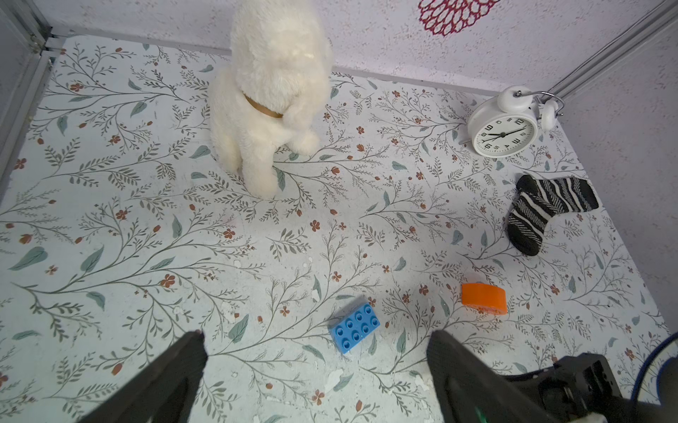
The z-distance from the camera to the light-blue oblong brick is 12 inches.
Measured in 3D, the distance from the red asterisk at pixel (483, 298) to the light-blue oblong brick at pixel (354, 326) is 8 inches.
